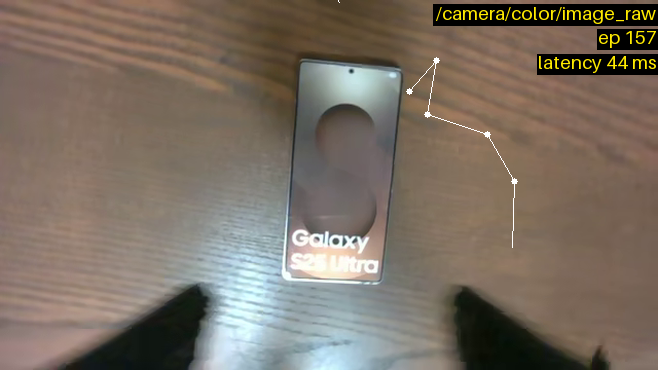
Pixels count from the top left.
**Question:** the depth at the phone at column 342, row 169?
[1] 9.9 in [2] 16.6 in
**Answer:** 1

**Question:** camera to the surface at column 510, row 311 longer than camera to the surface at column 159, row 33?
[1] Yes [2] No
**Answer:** 1

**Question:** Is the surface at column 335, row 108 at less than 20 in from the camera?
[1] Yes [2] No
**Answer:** 1

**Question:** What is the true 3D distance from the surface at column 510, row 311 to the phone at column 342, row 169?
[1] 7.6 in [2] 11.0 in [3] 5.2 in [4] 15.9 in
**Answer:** 1

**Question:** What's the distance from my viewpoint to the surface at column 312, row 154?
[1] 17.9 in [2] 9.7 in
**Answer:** 2

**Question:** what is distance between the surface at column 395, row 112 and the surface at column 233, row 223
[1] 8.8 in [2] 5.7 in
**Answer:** 2

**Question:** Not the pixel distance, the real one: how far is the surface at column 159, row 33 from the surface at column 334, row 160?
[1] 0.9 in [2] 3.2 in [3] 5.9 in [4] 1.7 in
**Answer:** 3

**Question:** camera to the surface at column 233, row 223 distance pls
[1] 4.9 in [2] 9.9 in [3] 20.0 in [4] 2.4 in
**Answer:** 2

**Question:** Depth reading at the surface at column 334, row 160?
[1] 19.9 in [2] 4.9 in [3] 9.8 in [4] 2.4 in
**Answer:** 3

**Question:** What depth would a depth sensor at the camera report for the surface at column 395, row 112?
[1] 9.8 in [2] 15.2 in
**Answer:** 1

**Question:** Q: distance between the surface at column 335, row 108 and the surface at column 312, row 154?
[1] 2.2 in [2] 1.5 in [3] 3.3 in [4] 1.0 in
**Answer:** 2

